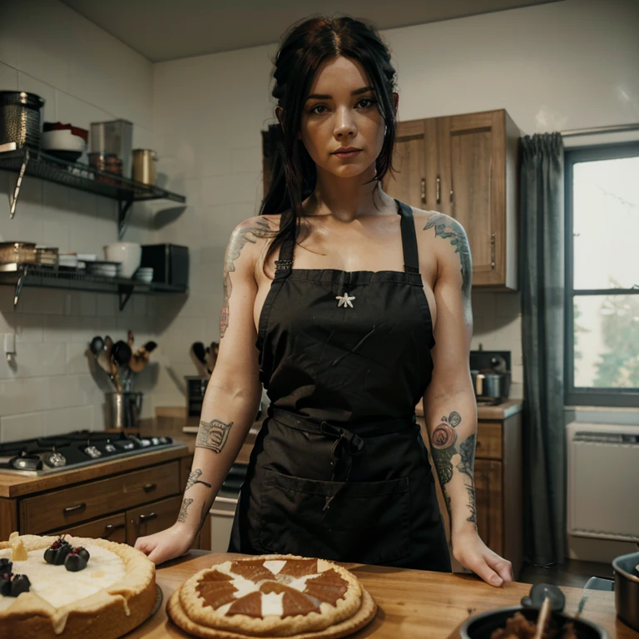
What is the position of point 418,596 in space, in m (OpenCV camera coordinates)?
(0.14, 0.39, 1.01)

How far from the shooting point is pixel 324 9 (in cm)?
381

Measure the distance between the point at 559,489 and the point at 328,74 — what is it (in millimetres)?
2905

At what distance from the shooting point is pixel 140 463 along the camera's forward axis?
2932 millimetres

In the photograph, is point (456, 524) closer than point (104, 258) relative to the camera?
Yes

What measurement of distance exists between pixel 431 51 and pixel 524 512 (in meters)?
2.51

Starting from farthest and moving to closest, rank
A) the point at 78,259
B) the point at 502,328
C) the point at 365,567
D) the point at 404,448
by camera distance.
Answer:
the point at 502,328, the point at 78,259, the point at 404,448, the point at 365,567

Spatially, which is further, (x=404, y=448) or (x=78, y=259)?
(x=78, y=259)

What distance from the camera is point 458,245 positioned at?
1446 mm

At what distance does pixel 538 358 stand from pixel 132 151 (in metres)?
2.39

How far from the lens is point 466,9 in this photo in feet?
12.4

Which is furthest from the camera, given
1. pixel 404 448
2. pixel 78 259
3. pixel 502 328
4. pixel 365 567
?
pixel 502 328

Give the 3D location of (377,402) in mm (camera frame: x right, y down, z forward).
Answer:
(109, 156, 1351)

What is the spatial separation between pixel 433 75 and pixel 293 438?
307 centimetres

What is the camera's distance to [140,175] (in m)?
3.85

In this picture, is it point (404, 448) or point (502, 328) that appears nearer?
point (404, 448)

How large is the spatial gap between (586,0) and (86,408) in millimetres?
3282

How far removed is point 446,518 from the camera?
332cm

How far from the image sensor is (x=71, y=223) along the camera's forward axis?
142 inches

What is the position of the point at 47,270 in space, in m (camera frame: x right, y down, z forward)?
(-1.14, -0.20, 3.00)

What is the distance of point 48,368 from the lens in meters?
3.41

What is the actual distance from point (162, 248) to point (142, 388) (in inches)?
33.5

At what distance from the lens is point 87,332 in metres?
3.69
